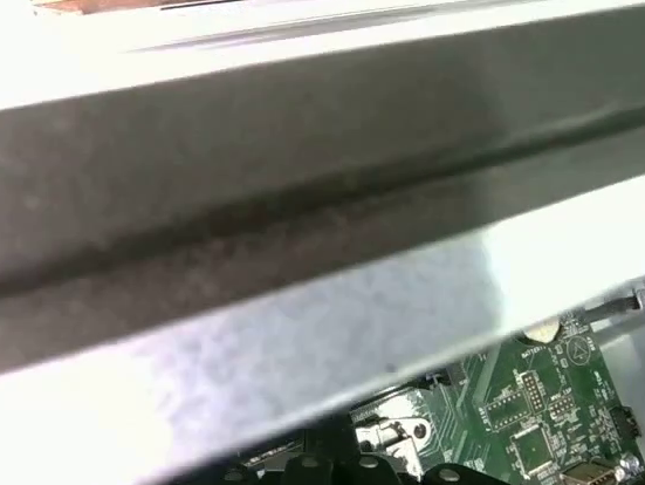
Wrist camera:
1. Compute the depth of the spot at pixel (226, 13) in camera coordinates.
21.6 cm.
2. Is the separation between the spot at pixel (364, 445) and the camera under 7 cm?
No.
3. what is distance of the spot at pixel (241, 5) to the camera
22.0 cm.
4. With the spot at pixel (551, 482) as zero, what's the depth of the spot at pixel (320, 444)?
-4.4 cm.
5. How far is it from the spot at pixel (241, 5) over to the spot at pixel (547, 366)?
21.4 cm.
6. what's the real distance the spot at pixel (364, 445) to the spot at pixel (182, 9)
20.3 cm.
